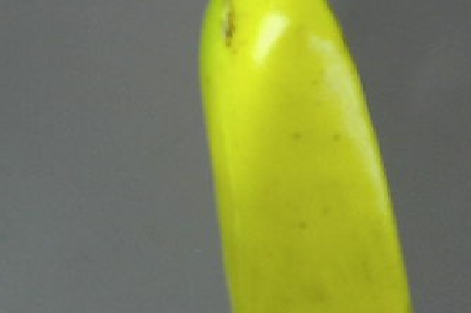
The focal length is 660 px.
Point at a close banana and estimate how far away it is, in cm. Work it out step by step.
Position in the image: (316, 276)
Edges: (215, 187), (382, 166)
Span in the image = sqrt((382 - 215)**2 + (187 - 166)**2) = 168 px
True span ~ 3.4 cm
Distance = focal length * true span / span in the image = 660 * 3.4 / 168 = 13.4 cm
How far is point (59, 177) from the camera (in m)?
0.466
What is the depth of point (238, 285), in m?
0.128
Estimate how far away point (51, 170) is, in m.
0.468
